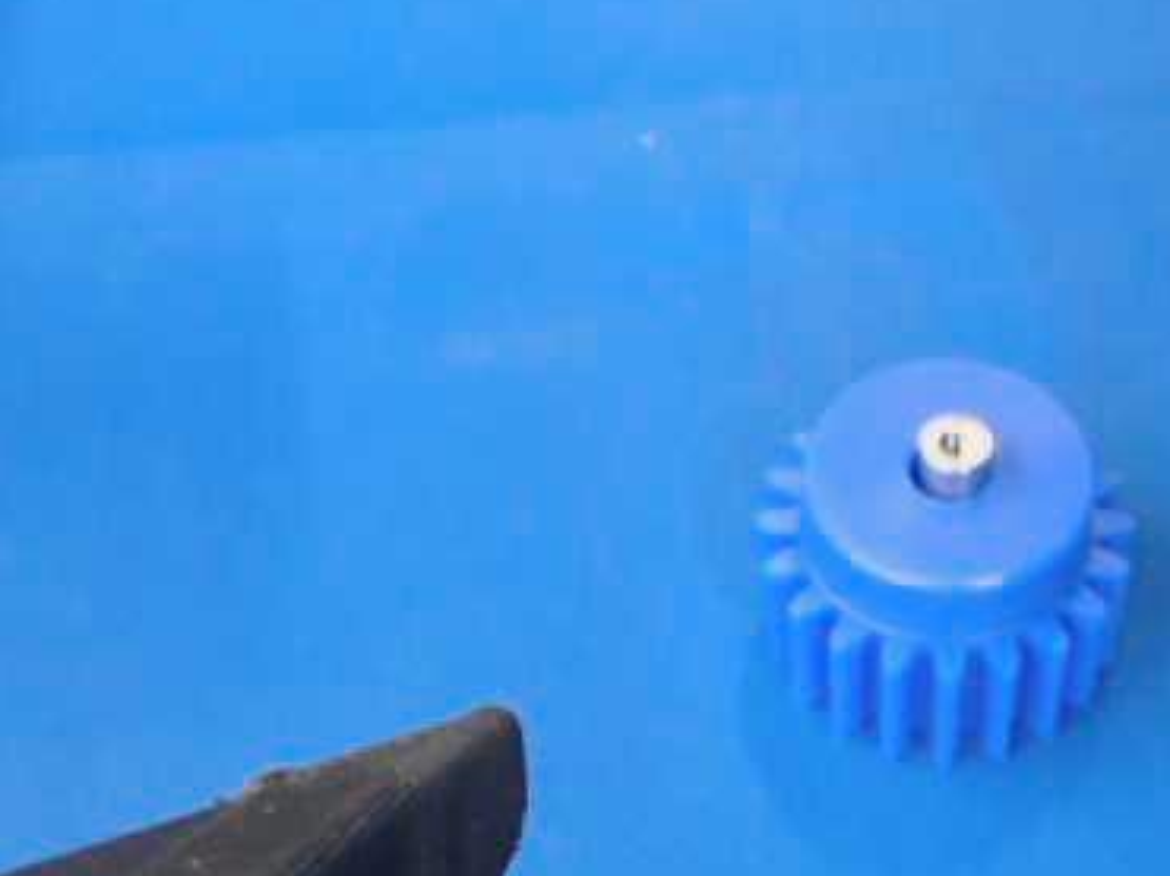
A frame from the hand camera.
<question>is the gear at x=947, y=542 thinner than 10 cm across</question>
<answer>yes</answer>
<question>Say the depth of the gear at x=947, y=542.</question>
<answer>approximately 32.6 cm</answer>
